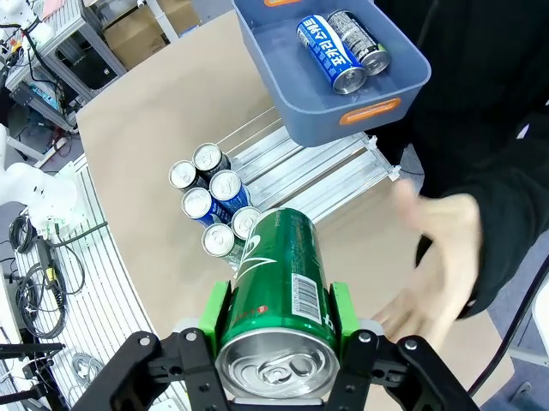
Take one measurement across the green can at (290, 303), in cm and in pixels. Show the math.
Actual size ≈ 4.0 cm
Opposite edges: (231, 303), (328, 303)
Size in the image = 328 - 231 = 97 px
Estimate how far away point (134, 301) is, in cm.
74.6
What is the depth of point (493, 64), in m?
0.332
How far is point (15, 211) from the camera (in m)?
1.645
